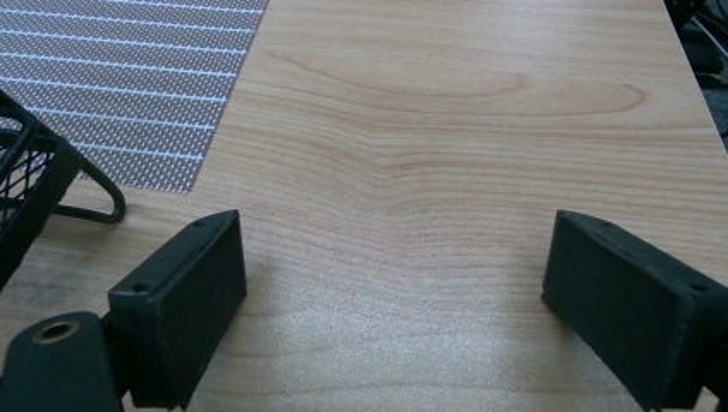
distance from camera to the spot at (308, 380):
92 millimeters.
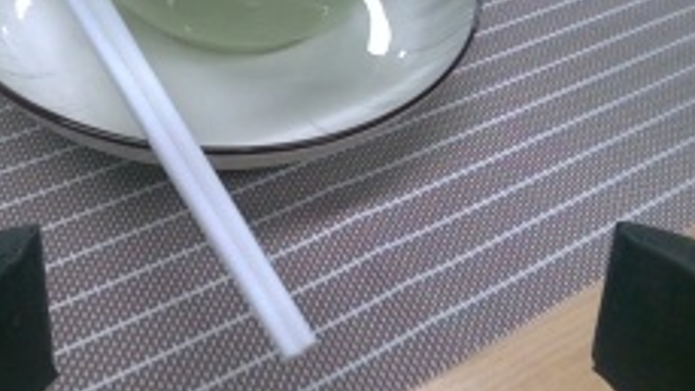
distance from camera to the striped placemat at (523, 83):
251 millimeters.
